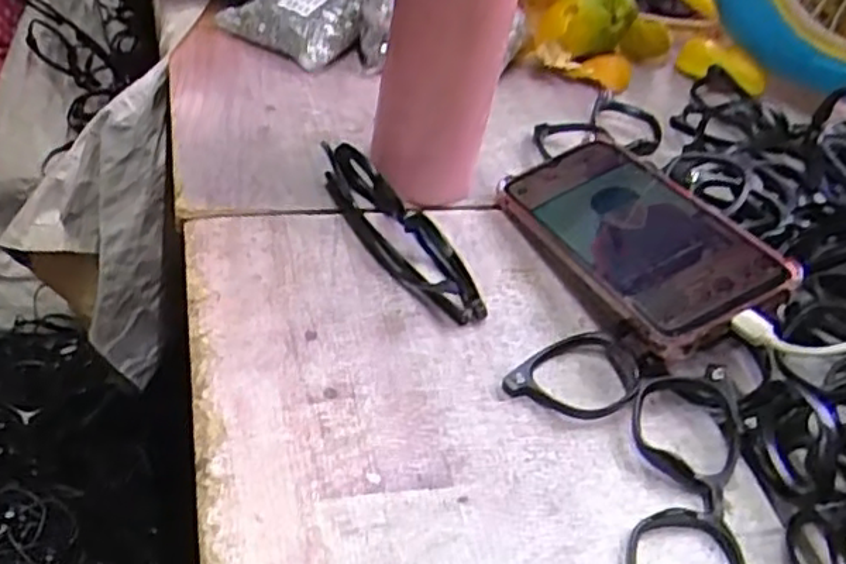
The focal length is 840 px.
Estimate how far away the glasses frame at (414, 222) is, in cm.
45.9
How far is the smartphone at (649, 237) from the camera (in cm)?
45.4
